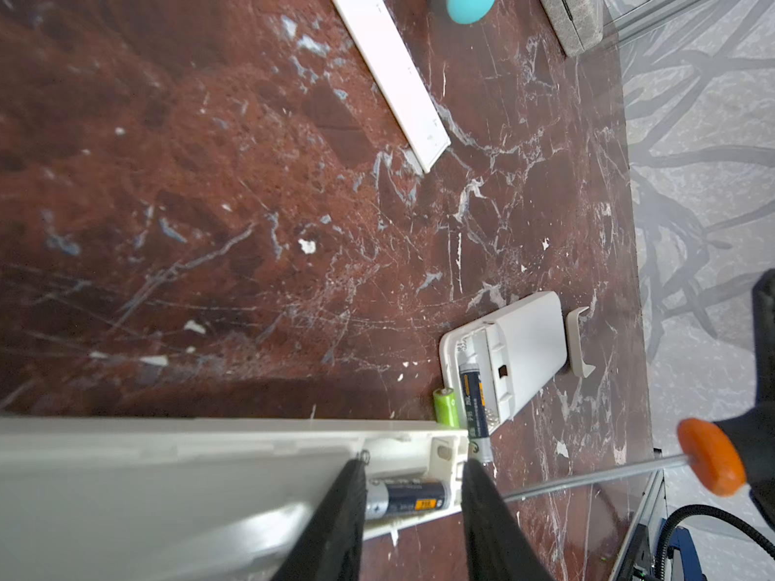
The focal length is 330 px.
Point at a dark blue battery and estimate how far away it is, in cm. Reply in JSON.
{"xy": [407, 499], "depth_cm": 10.3}
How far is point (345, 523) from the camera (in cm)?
7.7
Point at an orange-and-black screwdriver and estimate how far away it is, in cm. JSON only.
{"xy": [713, 458], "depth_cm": 8.9}
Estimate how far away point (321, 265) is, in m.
0.12
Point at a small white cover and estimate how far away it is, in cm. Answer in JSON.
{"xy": [576, 345], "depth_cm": 28.3}
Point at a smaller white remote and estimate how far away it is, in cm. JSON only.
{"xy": [527, 345], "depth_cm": 19.6}
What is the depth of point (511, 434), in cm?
21.1
